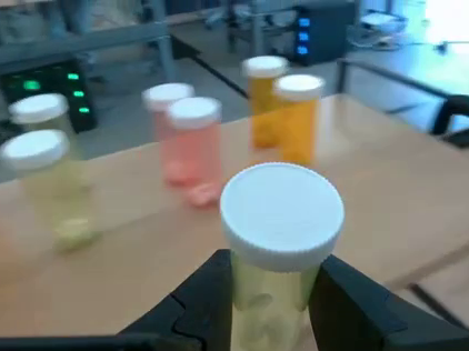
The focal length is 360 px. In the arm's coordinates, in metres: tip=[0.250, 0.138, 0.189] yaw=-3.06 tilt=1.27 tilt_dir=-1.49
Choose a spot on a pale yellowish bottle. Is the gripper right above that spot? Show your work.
Pale yellowish bottle: at (277, 267)
Going straight down, the gripper lands at: (267, 266)
Error right in the picture ≈ -0.001 m
Error up in the picture ≈ -0.023 m
Picture right, in the arm's axes = (cos(yaw), sin(yaw)) = (cos(-3.06), sin(-3.06)) = (-0.997, -0.082)
Picture up, in the arm's axes = (-sin(yaw), cos(yaw)) = (0.082, -0.997)
Move = error right × picture right + error up × picture up = -0.001 × (-0.997, -0.082) + (-0.023) × (0.082, -0.997) = (-0.001, 0.023) m
New position = tip + move = (0.250, 0.138) + (-0.001, 0.023) = (0.249, 0.161) m
Length of the move = √((-0.001)² + 0.023²) = 0.023 m
Lined up (within 0.02 m)? 0.023 ≥ 0.02, so no
